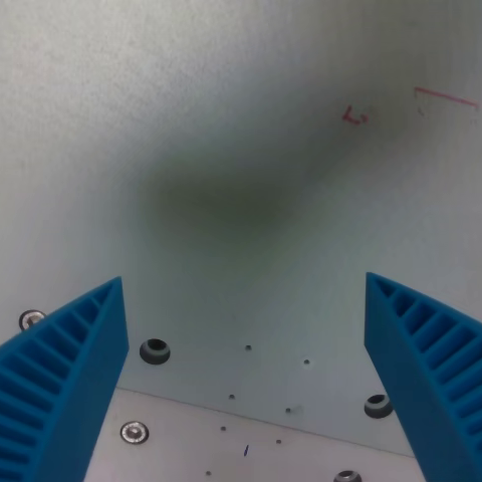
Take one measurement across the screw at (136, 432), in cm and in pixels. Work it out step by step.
Actual span ≈ 1.8 cm
Endpoints: (119, 432), (149, 432)
Span in pixels = 149 − 119 = 30 px
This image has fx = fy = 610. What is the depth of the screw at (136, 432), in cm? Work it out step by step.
Distance from the camera = focal length × actual span ÷ span in pixels = 610 × 1.8 ÷ 30 = 36.6 cm
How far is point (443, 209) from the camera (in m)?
0.330
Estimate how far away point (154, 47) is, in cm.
29.6
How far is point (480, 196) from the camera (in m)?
0.327
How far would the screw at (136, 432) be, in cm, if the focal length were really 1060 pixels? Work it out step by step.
Distance from the camera = focal length × actual span ÷ span in pixels = 1060 × 1.8 ÷ 30 = 63.6 cm
